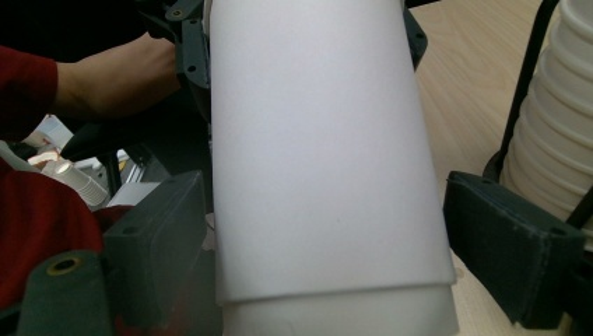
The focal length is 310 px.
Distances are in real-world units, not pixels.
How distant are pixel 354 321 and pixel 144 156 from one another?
1.631m

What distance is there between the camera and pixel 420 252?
6.8 cm

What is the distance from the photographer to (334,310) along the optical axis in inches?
3.01

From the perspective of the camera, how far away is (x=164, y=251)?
2.72 inches

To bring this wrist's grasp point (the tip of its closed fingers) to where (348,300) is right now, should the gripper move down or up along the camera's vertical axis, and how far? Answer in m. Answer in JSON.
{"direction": "down", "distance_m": 0.024}

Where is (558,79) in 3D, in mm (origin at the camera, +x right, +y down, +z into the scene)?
(115, -39, 132)

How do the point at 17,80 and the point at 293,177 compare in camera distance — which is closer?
the point at 293,177

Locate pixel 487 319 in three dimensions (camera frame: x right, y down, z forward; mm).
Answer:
(103, 82, 163)

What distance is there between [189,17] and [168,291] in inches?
4.17

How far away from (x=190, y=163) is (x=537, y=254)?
0.451 m

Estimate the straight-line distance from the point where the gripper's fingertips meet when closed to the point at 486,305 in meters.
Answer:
0.131

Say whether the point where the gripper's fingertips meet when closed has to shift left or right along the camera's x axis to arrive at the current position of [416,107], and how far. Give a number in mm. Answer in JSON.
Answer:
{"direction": "right", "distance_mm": 29}

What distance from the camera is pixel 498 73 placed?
301 mm

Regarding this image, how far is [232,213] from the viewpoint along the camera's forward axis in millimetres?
90

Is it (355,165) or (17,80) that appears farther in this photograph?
(17,80)

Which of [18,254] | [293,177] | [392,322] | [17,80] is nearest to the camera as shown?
[392,322]

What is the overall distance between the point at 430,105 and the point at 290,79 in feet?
0.799

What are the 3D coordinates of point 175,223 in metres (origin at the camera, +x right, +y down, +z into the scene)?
(-0.030, 0.014, 0.075)

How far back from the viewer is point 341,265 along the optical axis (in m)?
0.076

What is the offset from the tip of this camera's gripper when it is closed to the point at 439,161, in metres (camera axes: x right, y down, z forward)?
(0.108, -0.011, 0.132)

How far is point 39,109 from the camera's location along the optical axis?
0.366 m

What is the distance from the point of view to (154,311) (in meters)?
0.067

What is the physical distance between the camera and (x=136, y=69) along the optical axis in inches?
13.75

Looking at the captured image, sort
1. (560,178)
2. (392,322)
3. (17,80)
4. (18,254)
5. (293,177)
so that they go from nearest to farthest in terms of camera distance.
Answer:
(392,322)
(293,177)
(560,178)
(18,254)
(17,80)

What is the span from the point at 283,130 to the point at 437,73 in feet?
0.972

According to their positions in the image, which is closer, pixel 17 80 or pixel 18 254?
pixel 18 254
